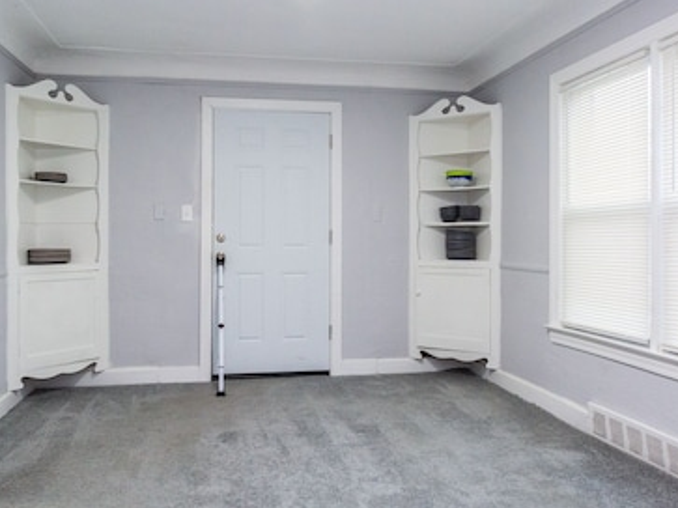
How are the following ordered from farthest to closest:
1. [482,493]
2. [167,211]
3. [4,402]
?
[167,211] > [4,402] > [482,493]

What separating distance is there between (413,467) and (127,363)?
7.70ft

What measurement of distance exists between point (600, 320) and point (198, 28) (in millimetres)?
2832

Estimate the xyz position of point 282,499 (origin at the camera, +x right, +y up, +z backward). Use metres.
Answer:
(-0.23, -0.99, -2.36)

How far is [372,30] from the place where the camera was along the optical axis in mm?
3615

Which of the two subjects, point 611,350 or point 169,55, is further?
point 169,55

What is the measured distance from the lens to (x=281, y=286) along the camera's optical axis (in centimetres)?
436

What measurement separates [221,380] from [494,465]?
1.90 metres

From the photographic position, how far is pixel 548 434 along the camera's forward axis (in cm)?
317

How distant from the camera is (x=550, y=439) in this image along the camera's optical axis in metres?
3.09

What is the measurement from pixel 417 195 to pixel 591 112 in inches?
59.2

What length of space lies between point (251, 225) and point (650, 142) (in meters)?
2.60

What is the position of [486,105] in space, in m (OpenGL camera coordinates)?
(1.04, 1.05, -4.20)

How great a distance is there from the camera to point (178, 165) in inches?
165

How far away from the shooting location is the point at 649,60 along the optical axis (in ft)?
9.28

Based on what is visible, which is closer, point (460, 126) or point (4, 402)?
point (4, 402)

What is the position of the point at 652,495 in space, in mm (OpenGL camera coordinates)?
(1261, -975, -2439)

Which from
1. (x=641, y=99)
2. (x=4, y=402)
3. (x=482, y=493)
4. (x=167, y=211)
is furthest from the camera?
(x=167, y=211)

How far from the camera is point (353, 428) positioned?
10.6 feet

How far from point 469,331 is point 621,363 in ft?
4.50

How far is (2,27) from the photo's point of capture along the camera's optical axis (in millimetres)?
3294

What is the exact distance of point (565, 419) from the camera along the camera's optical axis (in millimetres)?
3378

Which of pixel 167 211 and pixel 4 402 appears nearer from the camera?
pixel 4 402
